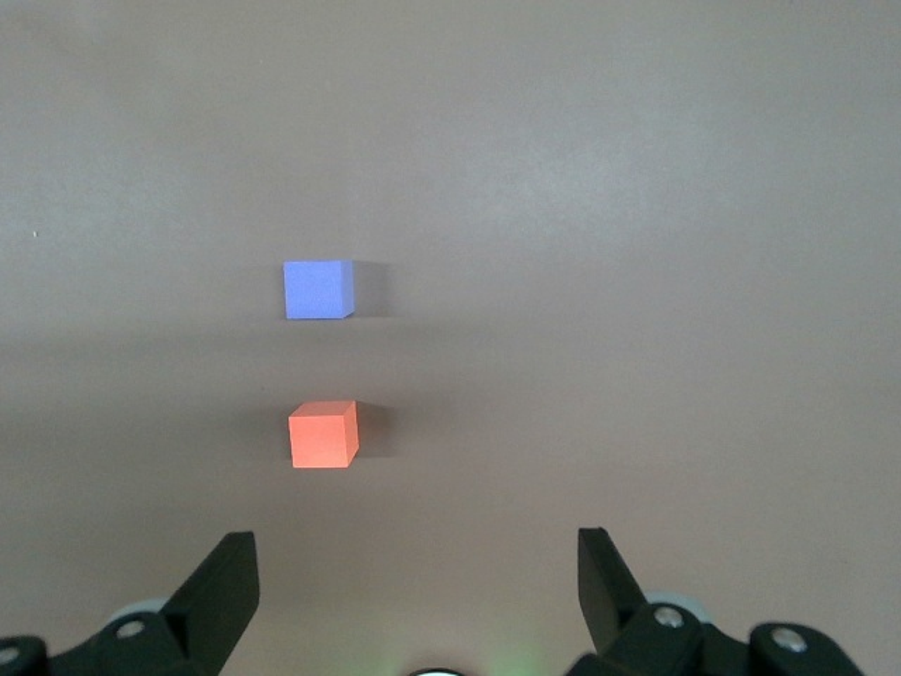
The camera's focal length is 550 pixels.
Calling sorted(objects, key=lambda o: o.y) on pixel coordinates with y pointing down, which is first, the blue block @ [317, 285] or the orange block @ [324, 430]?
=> the blue block
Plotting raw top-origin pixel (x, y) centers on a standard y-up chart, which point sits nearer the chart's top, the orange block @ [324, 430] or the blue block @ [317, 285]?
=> the orange block
